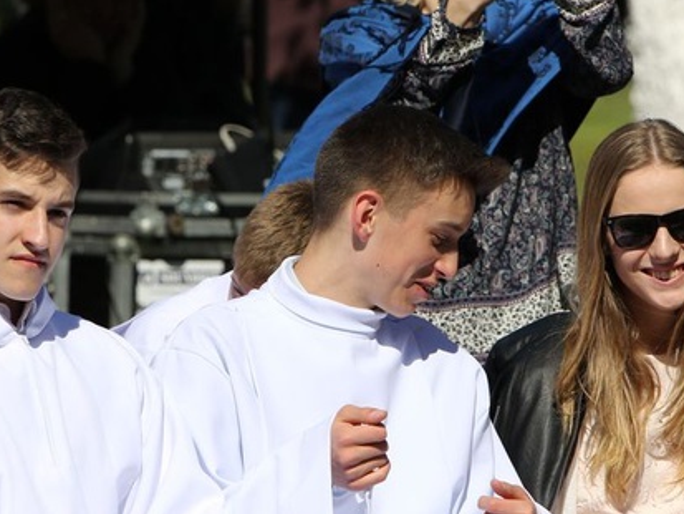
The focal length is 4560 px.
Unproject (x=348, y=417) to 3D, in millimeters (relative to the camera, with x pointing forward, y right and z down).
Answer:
(8314, 12, 291)

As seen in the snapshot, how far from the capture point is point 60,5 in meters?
16.5

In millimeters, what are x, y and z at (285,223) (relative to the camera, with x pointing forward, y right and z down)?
(10109, -125, -75)

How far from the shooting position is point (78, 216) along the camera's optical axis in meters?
15.4

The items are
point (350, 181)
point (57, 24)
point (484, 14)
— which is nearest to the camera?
point (350, 181)

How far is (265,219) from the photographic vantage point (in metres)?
10.2

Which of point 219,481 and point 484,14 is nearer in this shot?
point 219,481

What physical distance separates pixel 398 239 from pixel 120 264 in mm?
6529

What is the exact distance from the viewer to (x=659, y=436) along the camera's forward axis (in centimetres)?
921

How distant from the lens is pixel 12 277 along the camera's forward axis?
8591 mm

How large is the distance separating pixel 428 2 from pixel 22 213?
233 centimetres

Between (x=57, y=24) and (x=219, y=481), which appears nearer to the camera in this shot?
(x=219, y=481)

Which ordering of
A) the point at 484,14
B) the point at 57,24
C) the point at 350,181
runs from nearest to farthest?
1. the point at 350,181
2. the point at 484,14
3. the point at 57,24

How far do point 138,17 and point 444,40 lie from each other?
7044mm

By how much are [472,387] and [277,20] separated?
1108 centimetres

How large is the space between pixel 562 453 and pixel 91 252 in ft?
20.4

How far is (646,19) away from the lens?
933 inches

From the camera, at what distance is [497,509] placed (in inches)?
334

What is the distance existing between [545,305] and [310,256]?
1509mm

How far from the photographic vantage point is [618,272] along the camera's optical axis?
9300 millimetres

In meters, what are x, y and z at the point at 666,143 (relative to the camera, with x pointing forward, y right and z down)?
(9.26, 0.66, -0.23)

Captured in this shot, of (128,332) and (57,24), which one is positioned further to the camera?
(57,24)

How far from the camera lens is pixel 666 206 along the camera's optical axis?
9198 mm
